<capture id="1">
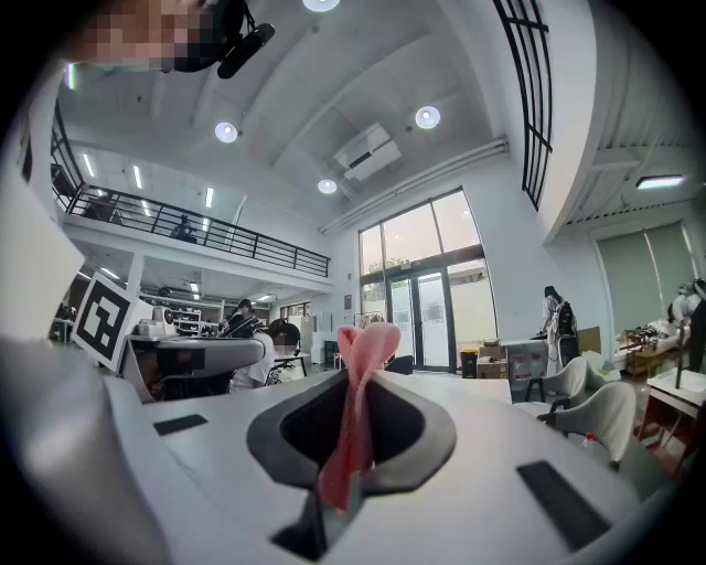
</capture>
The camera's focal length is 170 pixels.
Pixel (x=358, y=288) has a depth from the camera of five hundred fourteen centimetres.
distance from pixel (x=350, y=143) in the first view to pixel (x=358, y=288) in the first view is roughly three hundred ninety-seven centimetres
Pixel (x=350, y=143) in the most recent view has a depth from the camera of three hundred thirty-one centimetres.
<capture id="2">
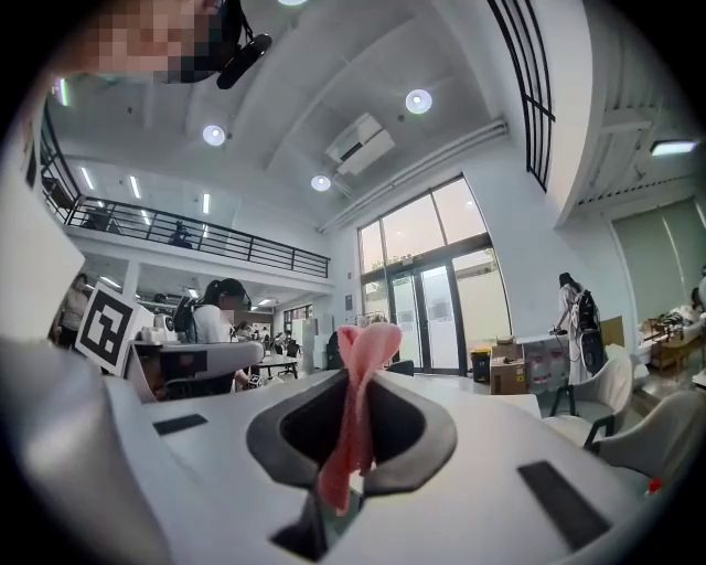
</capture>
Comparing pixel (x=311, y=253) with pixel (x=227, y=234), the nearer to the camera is pixel (x=227, y=234).
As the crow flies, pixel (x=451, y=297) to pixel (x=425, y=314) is seventy-one centimetres.
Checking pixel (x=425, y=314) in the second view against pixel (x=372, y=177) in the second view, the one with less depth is pixel (x=425, y=314) in the second view.
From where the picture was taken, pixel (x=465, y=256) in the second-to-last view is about three hundred forty-two centimetres away.
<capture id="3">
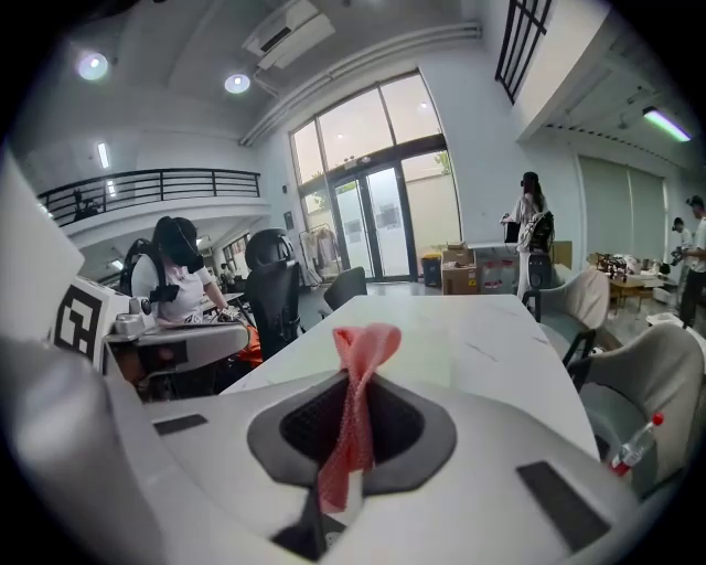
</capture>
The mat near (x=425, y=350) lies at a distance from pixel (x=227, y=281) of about five hundred sixty-seven centimetres.
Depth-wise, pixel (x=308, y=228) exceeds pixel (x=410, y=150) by one hundred fifty-four centimetres.
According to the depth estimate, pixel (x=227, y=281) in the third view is four hundred thirty-one centimetres from the camera.
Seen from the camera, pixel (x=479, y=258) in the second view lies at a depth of two hundred ninety-four centimetres.
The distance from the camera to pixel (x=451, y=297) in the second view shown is three hundred twenty-five centimetres.
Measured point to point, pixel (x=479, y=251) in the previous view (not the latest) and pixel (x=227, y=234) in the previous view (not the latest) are six hundred twenty-four centimetres apart.
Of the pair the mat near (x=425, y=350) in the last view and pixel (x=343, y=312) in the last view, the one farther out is pixel (x=343, y=312) in the last view.
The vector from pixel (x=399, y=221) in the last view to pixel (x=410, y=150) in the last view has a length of one hundred forty-four centimetres.
